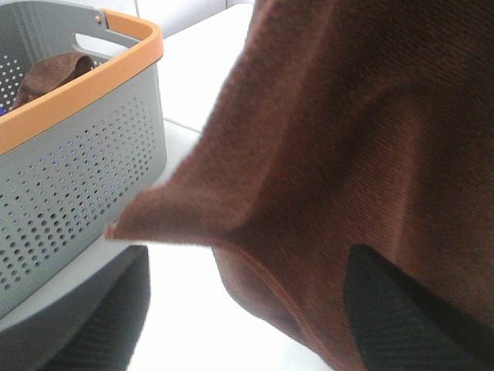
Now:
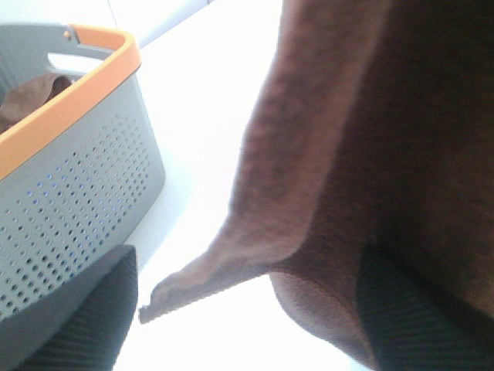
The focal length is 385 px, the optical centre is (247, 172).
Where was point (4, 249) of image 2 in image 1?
[10, 208]
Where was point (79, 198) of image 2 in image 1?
[83, 171]
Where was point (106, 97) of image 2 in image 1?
[126, 82]
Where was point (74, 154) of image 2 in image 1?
[88, 129]
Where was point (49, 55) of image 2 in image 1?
[77, 35]
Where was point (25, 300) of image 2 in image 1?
[19, 258]
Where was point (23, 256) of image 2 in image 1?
[25, 218]
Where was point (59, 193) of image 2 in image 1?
[66, 165]
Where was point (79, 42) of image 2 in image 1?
[108, 28]
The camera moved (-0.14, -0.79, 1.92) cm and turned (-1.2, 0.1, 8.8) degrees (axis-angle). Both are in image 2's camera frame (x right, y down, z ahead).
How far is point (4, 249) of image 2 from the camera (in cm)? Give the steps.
Match in image 1: (10, 208)
Lens distortion: small
With the camera's turn undone = (10, 208) rotated by (1.2, -0.1, -8.8) degrees = (17, 236)
Disparity in x = 17 - 4 = 13 px
Pixels from centre = 17 - 247 = -230 px
Depth = (focal length * move right - pixels from centre * move ahead) / disparity = (385 * (-0.14) - (-230) * 1.92) / 13 = (-53.9 - (-441.6)) / 13 = 387.7 / 13 = 29.8 cm
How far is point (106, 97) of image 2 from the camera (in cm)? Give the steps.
Match in image 1: (126, 82)
Lens distortion: small
With the camera's turn undone = (126, 82) rotated by (1.2, -0.1, -8.8) degrees = (112, 93)
Disparity in x = 112 - 106 = 6 px, too small to triangulate
Depth ~ 34.8 cm
